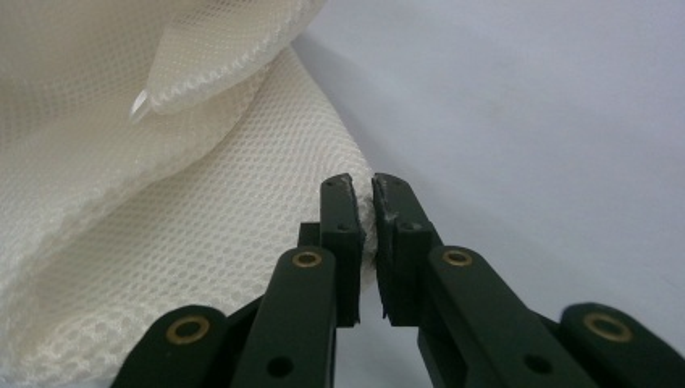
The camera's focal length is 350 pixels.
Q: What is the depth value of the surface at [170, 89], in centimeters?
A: 17.8 cm.
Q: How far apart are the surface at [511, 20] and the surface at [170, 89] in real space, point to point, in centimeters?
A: Approximately 18.4 cm.
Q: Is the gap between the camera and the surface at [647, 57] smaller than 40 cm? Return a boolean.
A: True
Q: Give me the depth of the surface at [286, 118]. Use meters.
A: About 0.180 m.
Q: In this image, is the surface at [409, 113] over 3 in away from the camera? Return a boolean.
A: True
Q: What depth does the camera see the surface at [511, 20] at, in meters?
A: Around 0.188 m.
